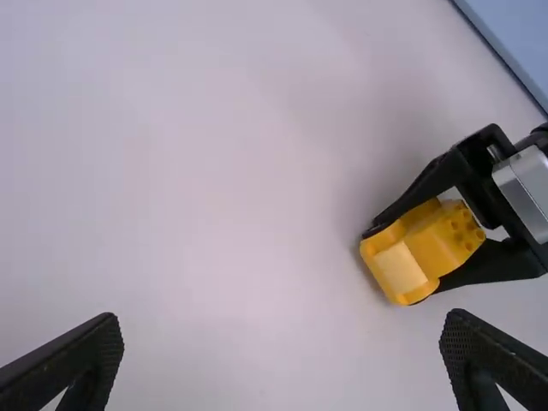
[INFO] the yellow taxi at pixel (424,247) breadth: 5.0 cm.
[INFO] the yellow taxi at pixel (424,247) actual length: 7.8 cm.
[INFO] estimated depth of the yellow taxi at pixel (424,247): 22.1 cm.
